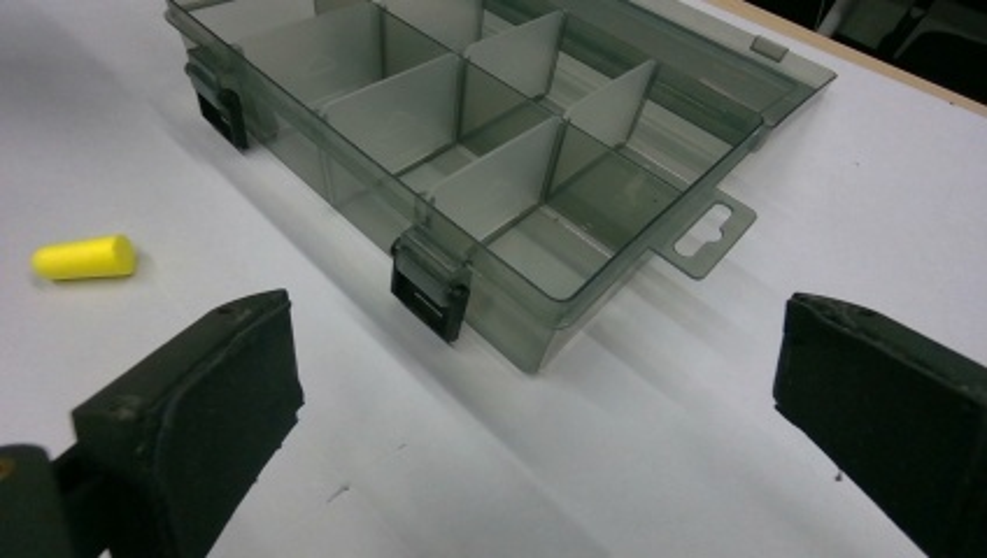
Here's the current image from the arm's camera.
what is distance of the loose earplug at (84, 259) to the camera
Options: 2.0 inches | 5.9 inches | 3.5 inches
5.9 inches

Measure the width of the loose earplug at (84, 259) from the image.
0.5 inches

